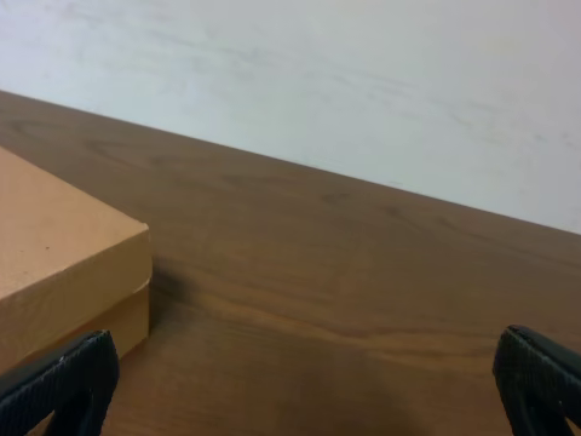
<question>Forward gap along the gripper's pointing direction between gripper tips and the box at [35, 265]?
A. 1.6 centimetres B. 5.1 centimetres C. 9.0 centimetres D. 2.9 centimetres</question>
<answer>C</answer>
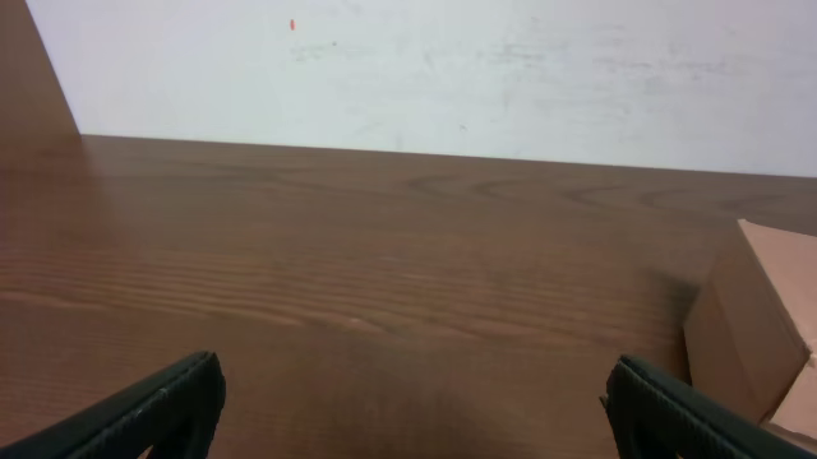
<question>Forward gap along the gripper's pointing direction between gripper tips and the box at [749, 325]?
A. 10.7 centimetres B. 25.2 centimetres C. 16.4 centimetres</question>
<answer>A</answer>
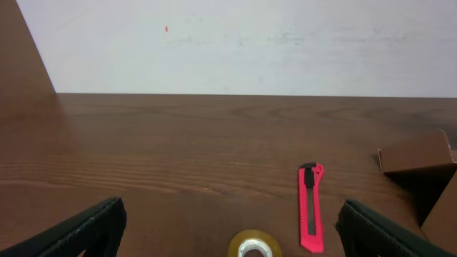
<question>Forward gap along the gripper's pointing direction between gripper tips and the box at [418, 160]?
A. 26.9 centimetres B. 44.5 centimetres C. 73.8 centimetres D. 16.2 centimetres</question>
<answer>D</answer>
